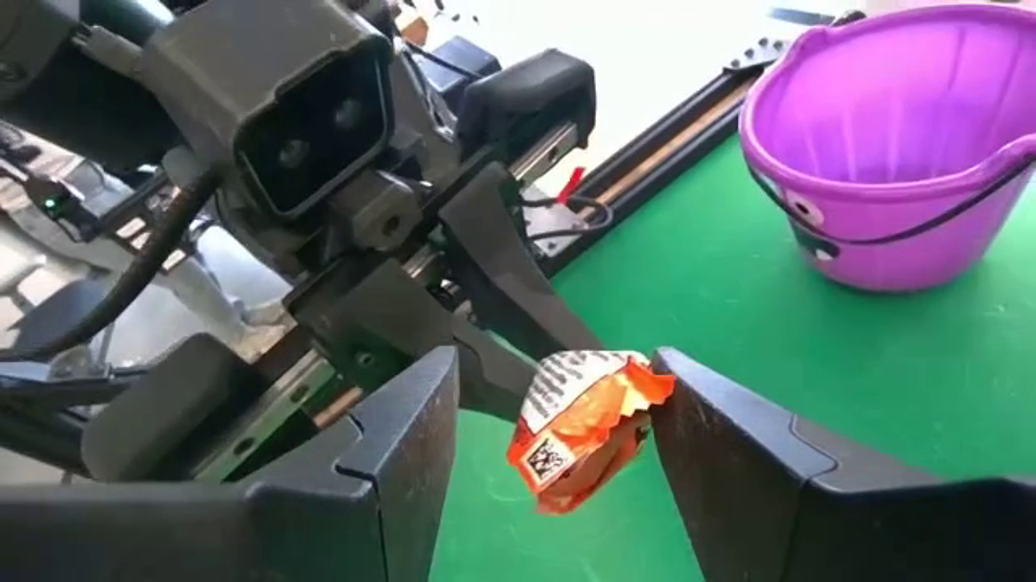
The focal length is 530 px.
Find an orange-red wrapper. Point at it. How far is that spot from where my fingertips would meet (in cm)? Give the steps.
Where the fingertips would meet: at (566, 377), depth ≈ 10.9 cm
Orange-red wrapper: at (585, 421), depth ≈ 9.9 cm
Ahead = object depth − fingertip depth = 9.9 − 10.9 = -1.0 cm
Right of the fingertips ≈ 0.2 cm
Down from the fingertips ≈ 0.7 cm
Straight-line distance = √(ahead² + right² + down²) = √((-1.0)² + 0.2² + 0.7²) = 1.2 cm
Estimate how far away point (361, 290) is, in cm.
14.0
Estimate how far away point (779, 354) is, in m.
0.375
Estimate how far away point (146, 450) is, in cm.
12.3
